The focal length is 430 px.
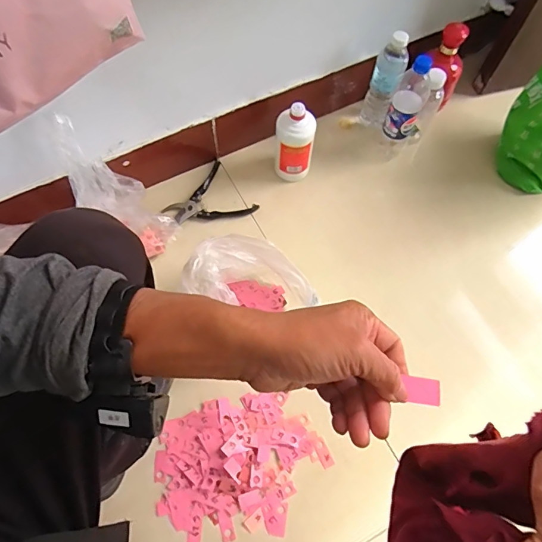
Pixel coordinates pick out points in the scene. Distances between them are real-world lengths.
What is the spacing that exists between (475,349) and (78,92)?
2.789 feet

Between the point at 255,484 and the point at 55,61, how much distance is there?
2.138ft

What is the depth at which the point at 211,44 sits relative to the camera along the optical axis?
69.7cm

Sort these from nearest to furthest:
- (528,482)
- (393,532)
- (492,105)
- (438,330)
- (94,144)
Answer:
(528,482), (393,532), (94,144), (438,330), (492,105)

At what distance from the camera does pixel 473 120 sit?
102.2cm

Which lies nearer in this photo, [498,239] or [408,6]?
[408,6]

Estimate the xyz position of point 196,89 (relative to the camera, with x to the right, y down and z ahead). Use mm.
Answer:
(-135, -329, 773)

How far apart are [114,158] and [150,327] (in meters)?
0.62

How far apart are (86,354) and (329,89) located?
953 mm

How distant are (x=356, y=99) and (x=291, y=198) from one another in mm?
347

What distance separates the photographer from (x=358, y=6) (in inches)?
30.53

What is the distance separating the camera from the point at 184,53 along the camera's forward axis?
68.5 centimetres

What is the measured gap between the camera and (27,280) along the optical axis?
29.0cm

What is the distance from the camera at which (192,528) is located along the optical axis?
68.3cm

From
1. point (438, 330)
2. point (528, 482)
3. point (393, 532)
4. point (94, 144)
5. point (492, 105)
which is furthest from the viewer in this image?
point (492, 105)

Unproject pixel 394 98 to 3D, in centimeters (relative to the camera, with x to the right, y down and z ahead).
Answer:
(25.4, -35.4, 88.0)

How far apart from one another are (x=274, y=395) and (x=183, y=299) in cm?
51.3

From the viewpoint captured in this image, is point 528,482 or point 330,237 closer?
point 528,482

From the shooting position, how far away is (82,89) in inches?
25.18

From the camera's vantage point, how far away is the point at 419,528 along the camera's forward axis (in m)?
0.33

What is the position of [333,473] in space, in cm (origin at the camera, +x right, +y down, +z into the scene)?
(10.8, 35.1, 74.1)

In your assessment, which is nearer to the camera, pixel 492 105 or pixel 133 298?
pixel 133 298

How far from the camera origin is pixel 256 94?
2.806 feet
